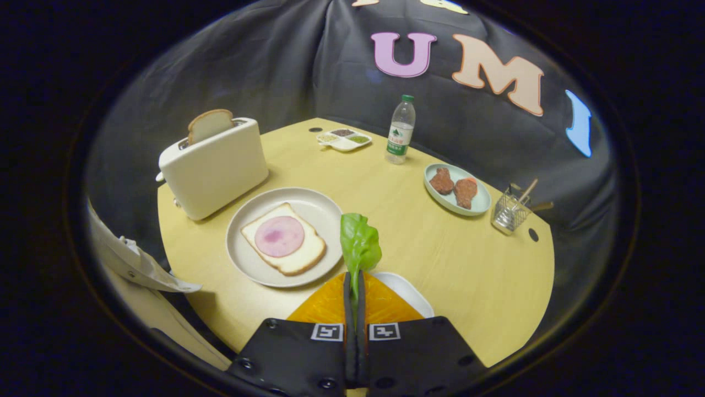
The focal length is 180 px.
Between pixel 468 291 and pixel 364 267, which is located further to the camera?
pixel 468 291

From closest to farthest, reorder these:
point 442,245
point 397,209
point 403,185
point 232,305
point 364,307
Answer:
1. point 364,307
2. point 232,305
3. point 442,245
4. point 397,209
5. point 403,185

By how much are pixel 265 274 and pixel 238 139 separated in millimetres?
275

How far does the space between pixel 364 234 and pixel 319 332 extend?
0.346ft

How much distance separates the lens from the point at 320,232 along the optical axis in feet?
0.998

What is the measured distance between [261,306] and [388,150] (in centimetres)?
51.3

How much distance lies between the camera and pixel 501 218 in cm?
33.9

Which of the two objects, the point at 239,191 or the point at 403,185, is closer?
the point at 239,191

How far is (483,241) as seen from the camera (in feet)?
1.069

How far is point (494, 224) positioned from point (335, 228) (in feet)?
1.236

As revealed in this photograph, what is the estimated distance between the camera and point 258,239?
25.3cm

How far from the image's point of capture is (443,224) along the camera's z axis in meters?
0.358

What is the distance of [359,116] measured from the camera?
783 mm

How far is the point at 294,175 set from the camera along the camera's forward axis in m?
0.434

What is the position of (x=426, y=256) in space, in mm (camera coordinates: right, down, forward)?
(125, 106, 301)

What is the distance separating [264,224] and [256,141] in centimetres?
19.6

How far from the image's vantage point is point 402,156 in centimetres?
49.4

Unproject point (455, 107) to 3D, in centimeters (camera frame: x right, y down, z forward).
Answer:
(36.0, -41.4, 50.0)

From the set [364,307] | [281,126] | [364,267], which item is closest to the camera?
[364,307]

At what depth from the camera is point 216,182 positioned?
0.268 meters

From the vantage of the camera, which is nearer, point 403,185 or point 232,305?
point 232,305

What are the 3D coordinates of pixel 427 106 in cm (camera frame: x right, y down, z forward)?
(27.2, -44.5, 57.0)

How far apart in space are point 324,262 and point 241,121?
0.359m
